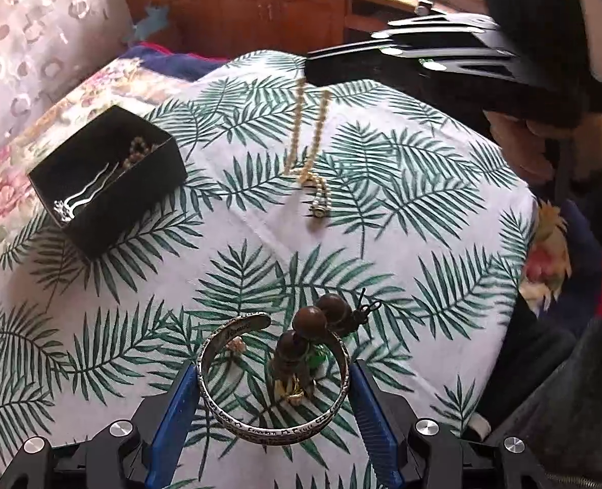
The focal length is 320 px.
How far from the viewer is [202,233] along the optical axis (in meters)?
0.263

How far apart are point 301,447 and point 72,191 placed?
0.341 m

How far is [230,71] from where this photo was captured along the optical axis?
0.420m

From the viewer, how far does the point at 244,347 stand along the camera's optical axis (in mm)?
211

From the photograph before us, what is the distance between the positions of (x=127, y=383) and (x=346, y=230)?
217 mm

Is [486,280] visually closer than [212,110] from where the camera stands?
Yes

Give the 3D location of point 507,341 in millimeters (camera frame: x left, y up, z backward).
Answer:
(-236, -99, -286)

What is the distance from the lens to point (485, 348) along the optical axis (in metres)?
0.217

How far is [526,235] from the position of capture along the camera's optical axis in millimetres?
283

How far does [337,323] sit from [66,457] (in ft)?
0.400

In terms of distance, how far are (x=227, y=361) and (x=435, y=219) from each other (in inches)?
8.81

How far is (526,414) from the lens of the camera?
219mm

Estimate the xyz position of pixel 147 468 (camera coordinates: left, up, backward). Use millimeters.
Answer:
(36, -53, -54)

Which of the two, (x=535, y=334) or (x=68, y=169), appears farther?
(x=535, y=334)

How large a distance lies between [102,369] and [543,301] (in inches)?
26.16

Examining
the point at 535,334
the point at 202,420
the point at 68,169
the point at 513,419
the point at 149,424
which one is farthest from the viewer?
the point at 535,334

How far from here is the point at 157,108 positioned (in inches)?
14.50

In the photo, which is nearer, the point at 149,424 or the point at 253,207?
the point at 149,424

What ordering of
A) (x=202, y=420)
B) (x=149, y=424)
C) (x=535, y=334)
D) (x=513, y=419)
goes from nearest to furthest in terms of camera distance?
(x=149, y=424) → (x=202, y=420) → (x=513, y=419) → (x=535, y=334)

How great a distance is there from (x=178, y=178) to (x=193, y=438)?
231mm

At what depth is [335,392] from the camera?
0.198 meters

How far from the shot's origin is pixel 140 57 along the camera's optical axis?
107.7 centimetres

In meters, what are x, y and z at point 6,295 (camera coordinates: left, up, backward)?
(0.313, -0.041, -0.221)
